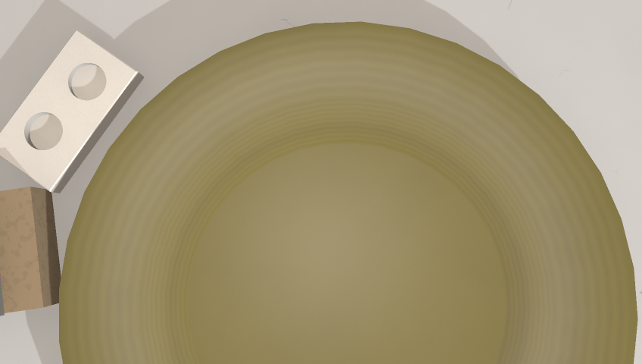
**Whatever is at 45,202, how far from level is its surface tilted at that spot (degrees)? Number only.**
90

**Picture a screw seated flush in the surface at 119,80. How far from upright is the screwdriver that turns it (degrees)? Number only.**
0

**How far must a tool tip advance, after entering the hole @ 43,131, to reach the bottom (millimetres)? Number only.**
5

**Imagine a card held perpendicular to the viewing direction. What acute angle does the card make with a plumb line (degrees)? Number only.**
86

